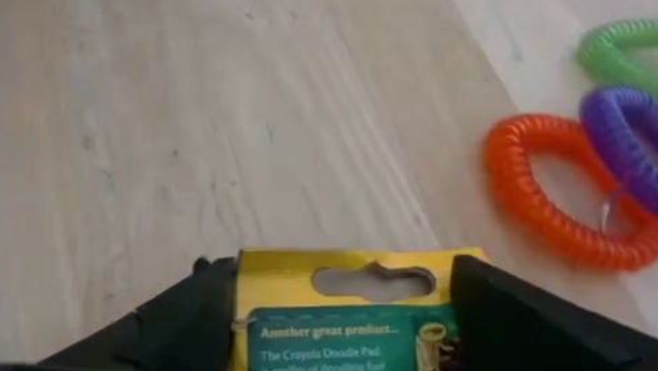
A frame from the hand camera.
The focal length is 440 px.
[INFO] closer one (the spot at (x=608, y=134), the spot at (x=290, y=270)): the spot at (x=290, y=270)
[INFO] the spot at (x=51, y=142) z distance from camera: 100 millimeters
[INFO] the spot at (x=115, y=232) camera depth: 97 millimeters
